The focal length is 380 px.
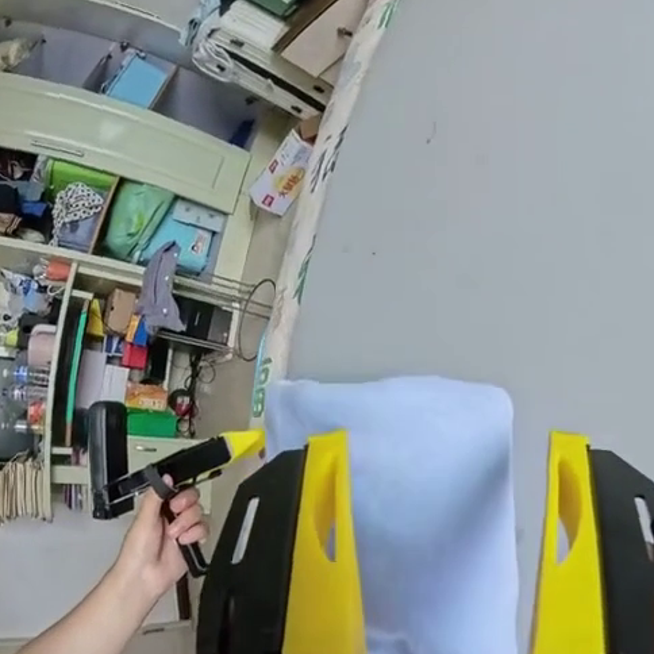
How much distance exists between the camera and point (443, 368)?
369 mm

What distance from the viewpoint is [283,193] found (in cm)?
259.4

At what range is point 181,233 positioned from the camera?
306.4 centimetres

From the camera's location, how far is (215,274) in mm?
3085

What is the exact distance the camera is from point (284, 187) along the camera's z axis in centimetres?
255.6

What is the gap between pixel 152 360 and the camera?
3249 millimetres

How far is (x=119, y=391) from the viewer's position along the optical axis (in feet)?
9.566
